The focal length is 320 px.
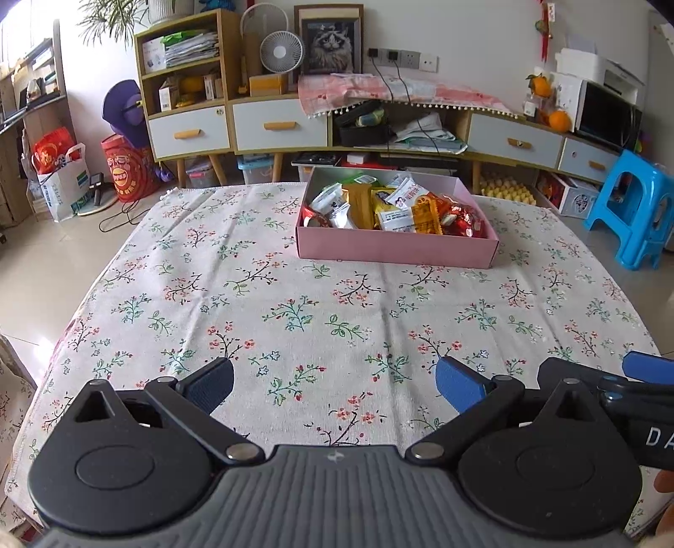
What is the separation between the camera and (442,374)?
0.412 ft

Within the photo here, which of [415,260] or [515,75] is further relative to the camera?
[515,75]

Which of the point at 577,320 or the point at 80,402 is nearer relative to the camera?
the point at 80,402

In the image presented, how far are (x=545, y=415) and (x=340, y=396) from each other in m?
0.186

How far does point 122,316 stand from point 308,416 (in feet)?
0.780

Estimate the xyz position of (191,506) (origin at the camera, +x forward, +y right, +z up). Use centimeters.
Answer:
(4.1, -2.5, -3.9)

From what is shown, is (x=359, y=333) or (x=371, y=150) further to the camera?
(x=371, y=150)

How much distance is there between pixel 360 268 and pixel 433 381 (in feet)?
0.511

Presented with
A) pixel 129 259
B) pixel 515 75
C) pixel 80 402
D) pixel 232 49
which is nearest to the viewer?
pixel 80 402

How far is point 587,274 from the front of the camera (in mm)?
352

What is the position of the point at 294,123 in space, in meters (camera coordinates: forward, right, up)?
(1.004, -0.143, 0.580)

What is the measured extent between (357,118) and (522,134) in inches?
25.58

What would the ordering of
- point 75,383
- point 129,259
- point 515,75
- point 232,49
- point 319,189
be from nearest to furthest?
point 75,383 → point 129,259 → point 319,189 → point 232,49 → point 515,75

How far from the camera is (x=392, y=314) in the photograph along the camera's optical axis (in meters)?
0.302

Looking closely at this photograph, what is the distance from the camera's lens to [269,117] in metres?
0.991

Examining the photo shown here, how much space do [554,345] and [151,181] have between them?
1539mm

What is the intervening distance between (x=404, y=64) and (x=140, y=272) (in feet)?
4.124

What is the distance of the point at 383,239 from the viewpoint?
1.122 feet

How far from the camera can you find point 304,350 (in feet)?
0.886

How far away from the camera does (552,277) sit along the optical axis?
34.9 cm

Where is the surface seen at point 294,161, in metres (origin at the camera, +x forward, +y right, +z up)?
(1.126, -0.152, 0.475)

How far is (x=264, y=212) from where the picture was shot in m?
0.448

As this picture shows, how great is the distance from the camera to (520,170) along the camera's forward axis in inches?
50.85
